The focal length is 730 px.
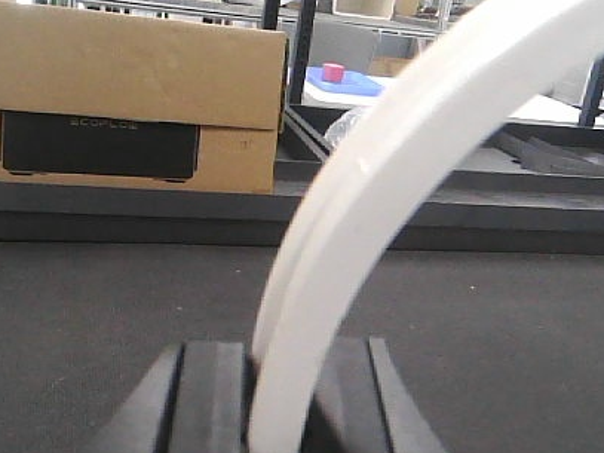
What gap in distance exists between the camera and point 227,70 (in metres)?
0.911

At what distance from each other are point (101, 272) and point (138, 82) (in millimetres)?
234

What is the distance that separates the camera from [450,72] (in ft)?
0.284

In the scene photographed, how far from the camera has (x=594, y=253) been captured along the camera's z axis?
115.5cm

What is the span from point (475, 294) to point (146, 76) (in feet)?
1.631

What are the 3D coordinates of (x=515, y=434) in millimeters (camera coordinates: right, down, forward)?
(193, 188, 700)

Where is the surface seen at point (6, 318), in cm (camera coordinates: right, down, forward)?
(-29.6, 9.2, 73.2)

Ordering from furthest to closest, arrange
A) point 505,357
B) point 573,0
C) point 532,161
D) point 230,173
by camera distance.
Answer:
1. point 532,161
2. point 230,173
3. point 505,357
4. point 573,0

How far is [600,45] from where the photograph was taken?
0.270 feet

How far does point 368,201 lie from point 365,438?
2.8 centimetres

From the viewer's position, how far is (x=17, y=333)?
0.710 m

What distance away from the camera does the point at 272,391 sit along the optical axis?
89 millimetres

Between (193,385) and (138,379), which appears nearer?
(193,385)

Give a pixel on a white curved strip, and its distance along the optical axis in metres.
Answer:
(428,109), 0.086 metres

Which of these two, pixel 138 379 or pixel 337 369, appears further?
pixel 138 379

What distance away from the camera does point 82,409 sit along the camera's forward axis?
0.624 m

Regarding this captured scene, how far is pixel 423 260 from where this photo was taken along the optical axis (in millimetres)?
1031

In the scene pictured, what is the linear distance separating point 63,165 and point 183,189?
0.500 ft
